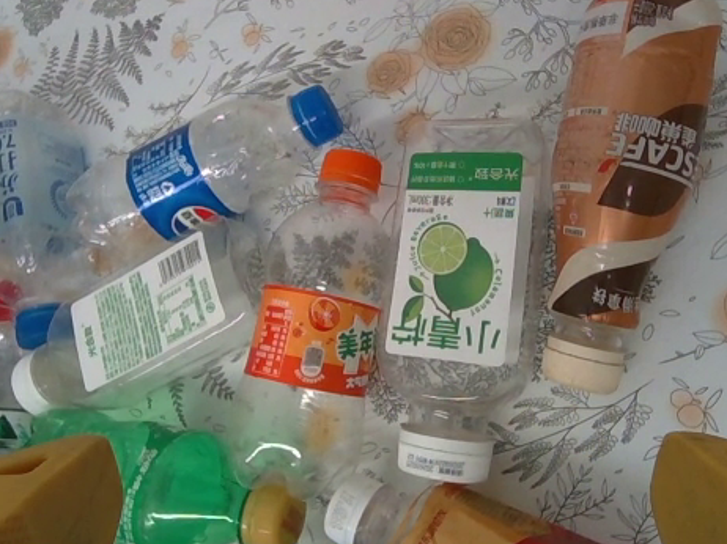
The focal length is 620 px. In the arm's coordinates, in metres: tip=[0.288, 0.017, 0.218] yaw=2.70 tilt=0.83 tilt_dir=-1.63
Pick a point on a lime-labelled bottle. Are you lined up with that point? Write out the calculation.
Lime-labelled bottle: at (457, 277)
Spot straight below the gripper: (559, 438)
Error right in the image ~ -0.032 m
Error up in the image ~ 0.067 m
Image right, in the arm's axes = (cos(yaw), sin(yaw)) = (cos(2.70), sin(2.70)) = (-0.904, 0.427)
Image up, in the arm's axes = (-sin(yaw), cos(yaw)) = (-0.427, -0.904)
Move = error right * image right + error up * image up = -0.032 * (-0.904, 0.427) + 0.067 * (-0.427, -0.904) = (0.000, -0.074) m
New position = tip + move = (0.288, 0.017) + (0.000, -0.074) = (0.288, -0.057) m
Length of the move = sqrt(0.000**2 + (-0.074)**2) = 0.074 m
Lined up (within 0.02 m)? 0.074 >= 0.02, so no
